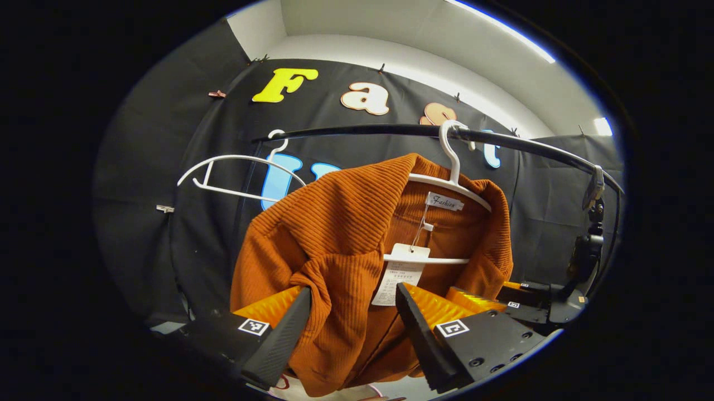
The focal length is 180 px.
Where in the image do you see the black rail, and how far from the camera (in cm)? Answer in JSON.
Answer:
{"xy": [357, 131], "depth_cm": 24.7}

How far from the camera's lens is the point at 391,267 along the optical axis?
0.17m

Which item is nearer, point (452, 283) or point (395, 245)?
point (395, 245)

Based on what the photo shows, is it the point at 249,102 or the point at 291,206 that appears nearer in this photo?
the point at 291,206

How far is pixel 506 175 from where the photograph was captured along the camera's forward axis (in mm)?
704

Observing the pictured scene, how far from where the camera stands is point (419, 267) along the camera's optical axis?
0.583 feet

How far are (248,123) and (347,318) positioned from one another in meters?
0.88

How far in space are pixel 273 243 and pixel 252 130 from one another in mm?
758

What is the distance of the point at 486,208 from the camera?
18.3 centimetres

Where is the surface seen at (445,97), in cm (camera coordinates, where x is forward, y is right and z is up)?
(73.3, 49.6, 67.5)

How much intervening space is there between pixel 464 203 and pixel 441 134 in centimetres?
9.4

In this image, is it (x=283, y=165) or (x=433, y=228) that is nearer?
(x=433, y=228)

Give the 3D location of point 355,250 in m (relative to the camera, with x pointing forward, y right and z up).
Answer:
(0.134, -0.001, -0.041)

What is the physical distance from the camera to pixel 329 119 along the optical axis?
2.206 feet

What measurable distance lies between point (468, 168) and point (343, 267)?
0.82m

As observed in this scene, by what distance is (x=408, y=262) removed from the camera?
0.558ft

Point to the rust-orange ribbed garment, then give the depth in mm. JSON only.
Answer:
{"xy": [346, 234], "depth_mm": 136}

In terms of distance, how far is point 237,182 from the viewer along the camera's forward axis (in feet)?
2.10

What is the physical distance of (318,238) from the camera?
13.5 cm

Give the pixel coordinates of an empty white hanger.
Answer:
(234, 172)
